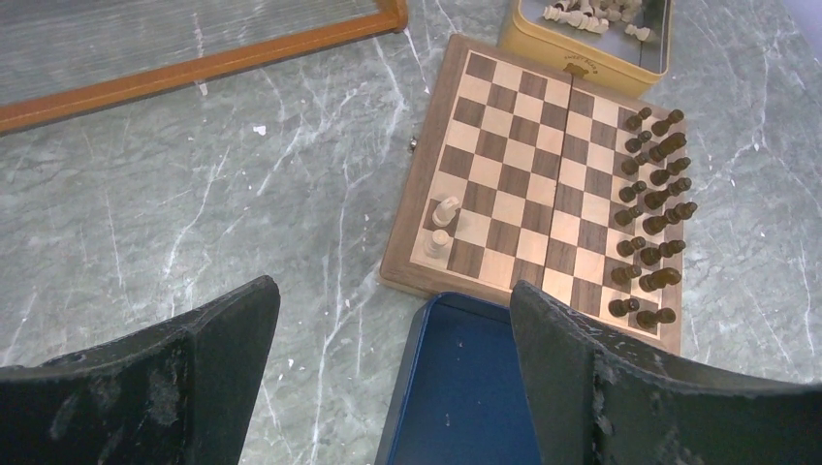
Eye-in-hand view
Q: How far do the fingertips need to slide left or right to match up with the chessboard at (515, 202)? A rough figure will do. Say it as you would aloud.
A: Right eleven centimetres
Q: What is the remaining forward travel for the fingers to reach the chessboard at (515, 202)? A rough figure will do. Say it as you would aloud.
A: Twenty centimetres
Q: Is the navy tray at (458, 420) to the gripper's left or to its right?
A: Right
Q: How much reach is still needed along the approach axis to get level with the navy tray at (458, 420)? A rough figure will do. Say it as you would aloud.
A: Two centimetres
